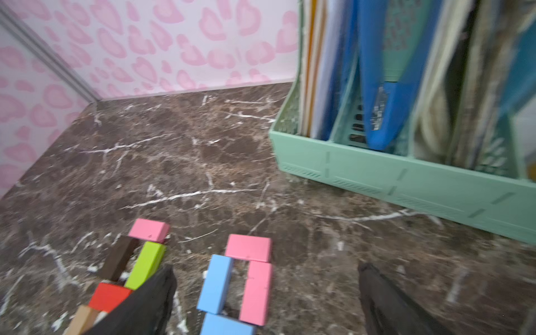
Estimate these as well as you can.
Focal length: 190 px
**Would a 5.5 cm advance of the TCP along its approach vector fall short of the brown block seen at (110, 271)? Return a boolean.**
True

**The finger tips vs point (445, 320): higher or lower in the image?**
In the image, the finger tips appear higher than point (445, 320).

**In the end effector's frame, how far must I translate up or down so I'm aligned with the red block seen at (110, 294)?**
The gripper's vertical error to the red block seen at (110, 294), expressed in its own frame, is 18.2 cm down.

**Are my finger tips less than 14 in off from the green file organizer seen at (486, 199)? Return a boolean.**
True

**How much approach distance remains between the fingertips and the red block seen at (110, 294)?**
Approximately 9.9 cm.

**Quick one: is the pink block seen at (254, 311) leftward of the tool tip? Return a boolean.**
True

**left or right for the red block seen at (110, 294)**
Left, as far as I can tell.

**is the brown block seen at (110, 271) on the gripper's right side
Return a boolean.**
False

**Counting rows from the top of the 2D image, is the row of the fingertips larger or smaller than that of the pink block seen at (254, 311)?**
The row number is smaller for the fingertips.

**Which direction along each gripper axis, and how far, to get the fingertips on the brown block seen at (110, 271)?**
You'd move 23.9 cm to the left, 17.2 cm down and 12.6 cm forward.

